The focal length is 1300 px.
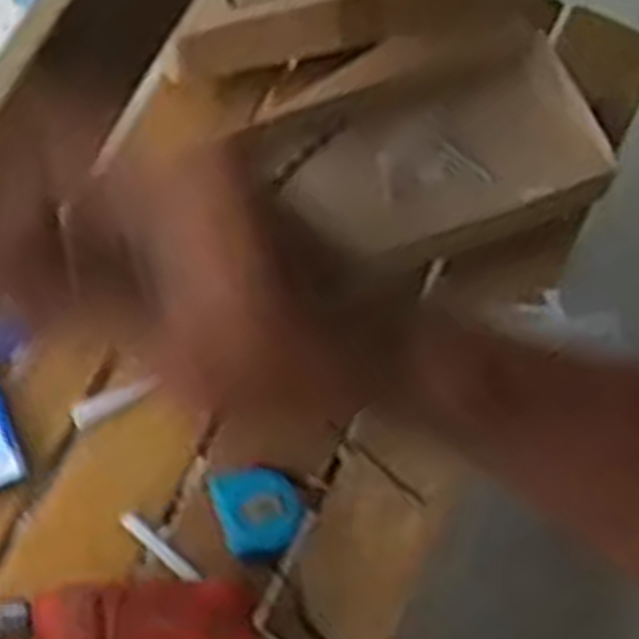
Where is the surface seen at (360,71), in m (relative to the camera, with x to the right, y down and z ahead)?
(0.034, -0.213, 1.155)

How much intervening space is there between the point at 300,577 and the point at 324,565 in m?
0.022

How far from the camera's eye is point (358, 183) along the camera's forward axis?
3.832 ft

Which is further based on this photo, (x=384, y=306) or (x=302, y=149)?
(x=302, y=149)

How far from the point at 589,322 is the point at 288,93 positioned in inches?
13.49

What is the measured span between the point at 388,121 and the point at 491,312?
7.69 inches

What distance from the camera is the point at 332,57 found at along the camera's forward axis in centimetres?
117.7

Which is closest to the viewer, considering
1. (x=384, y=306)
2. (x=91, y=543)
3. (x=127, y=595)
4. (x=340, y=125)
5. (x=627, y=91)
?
(x=384, y=306)

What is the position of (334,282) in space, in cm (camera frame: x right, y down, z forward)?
(0.4, -1.0, 37.5)

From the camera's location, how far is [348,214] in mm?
1176

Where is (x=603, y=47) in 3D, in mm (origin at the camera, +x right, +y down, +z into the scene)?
(279, -267, 1355)

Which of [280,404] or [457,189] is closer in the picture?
[280,404]

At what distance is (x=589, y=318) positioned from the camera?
3.984ft

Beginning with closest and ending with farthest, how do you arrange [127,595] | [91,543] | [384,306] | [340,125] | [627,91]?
[384,306], [127,595], [91,543], [340,125], [627,91]

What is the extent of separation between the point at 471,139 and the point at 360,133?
96 mm

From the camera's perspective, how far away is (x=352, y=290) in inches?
14.78

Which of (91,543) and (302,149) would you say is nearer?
(91,543)

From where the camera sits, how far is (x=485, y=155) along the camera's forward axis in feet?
3.825

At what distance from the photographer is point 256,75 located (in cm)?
117.1

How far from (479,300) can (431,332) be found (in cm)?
83.7

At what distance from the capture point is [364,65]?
45.48 inches

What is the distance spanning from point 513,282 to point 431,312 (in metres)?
0.839

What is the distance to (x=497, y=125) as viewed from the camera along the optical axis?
3.788ft
